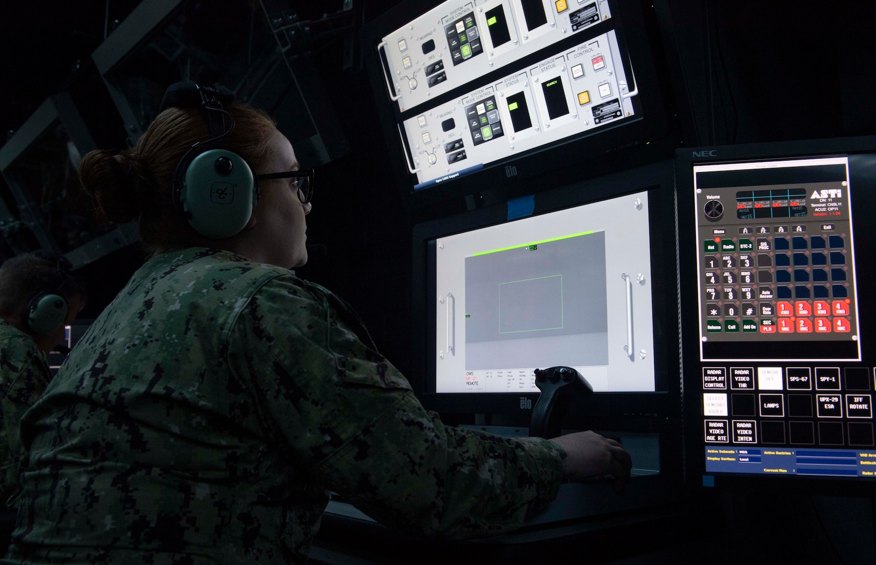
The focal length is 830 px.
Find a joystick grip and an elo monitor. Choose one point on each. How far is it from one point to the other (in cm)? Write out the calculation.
Joystick grip: pixel (554, 399), depth ≈ 108.5 cm
Elo monitor: pixel (552, 301), depth ≈ 127.7 cm
Offset in the image plane ≈ 12.5 cm
Depth offset = 127.7 − 108.5 = 19.2 cm
Distance = √(offset in the image plane² + depth offset²) = √(12.5² + 19.2²) = 22.9 cm
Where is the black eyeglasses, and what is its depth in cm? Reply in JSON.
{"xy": [299, 182], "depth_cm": 110.3}
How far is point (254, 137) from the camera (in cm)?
104.7
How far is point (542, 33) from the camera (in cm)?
130.4
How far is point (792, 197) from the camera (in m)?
1.019
